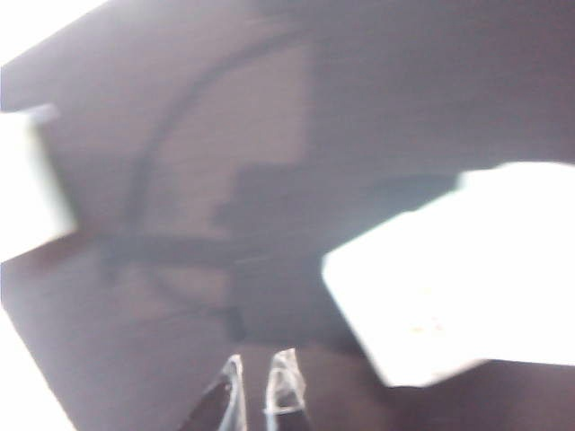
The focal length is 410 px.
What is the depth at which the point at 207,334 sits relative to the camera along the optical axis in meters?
0.15

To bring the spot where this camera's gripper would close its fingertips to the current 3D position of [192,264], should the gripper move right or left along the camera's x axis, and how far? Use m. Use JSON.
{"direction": "left", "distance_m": 0.028}

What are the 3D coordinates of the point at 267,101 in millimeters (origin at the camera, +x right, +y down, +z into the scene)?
(-9, -38, 134)

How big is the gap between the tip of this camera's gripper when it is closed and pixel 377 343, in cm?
4.6

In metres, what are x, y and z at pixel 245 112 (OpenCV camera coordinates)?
(-0.016, -0.035, 0.136)

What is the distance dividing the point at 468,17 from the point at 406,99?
0.095 ft

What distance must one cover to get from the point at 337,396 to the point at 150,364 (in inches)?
2.85

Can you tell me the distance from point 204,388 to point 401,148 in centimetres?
11.5

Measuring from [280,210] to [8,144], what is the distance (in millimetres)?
97

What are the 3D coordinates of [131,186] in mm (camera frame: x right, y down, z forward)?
(-58, -11, 145)

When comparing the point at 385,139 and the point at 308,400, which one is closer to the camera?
the point at 385,139

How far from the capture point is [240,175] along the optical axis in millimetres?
140

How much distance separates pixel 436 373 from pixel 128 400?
117 millimetres

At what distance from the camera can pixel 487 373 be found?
0.15 metres

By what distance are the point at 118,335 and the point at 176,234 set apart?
1.86 inches

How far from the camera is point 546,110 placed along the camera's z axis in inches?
4.98

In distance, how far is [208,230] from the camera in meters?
0.14

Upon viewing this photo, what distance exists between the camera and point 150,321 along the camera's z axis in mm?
154

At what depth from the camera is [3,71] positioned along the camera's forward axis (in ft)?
0.47

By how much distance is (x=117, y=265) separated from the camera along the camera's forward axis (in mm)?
151

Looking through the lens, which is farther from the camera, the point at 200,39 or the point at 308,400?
the point at 308,400

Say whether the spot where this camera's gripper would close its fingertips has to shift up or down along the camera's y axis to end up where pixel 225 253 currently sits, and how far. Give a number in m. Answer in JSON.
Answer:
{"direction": "up", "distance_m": 0.025}

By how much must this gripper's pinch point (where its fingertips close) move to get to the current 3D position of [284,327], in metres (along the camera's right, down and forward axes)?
(0.005, 0.003, 0.055)

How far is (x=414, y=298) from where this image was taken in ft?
0.39
